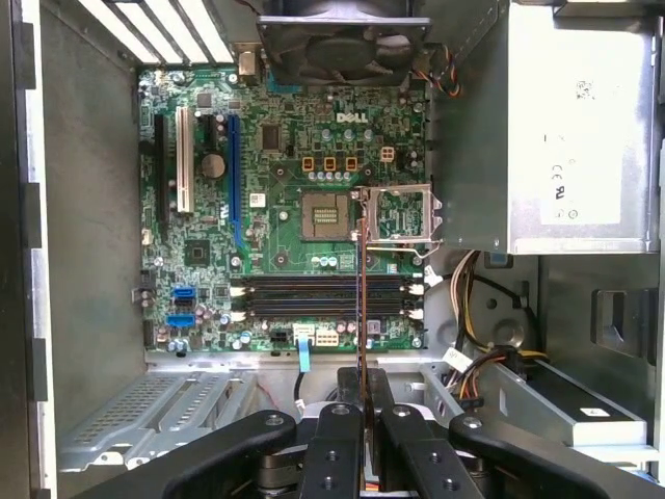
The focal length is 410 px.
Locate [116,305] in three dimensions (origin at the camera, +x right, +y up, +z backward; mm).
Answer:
(-167, -39, -315)

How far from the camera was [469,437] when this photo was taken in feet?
0.333

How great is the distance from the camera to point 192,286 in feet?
1.159

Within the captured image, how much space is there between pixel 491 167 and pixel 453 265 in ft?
0.484

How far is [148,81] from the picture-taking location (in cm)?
34.3

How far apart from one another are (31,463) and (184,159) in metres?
0.226

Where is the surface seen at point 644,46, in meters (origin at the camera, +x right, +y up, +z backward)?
(0.162, 0.108, -0.212)

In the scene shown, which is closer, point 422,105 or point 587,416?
point 587,416

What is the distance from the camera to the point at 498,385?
0.314 meters

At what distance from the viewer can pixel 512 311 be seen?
1.221 ft

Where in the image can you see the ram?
(361,291)

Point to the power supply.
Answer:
(582, 135)

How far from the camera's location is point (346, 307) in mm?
352

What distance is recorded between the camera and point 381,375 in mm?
156

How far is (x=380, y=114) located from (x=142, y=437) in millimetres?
296

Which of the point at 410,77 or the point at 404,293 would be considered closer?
the point at 410,77

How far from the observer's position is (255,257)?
354 millimetres

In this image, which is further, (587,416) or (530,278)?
(530,278)
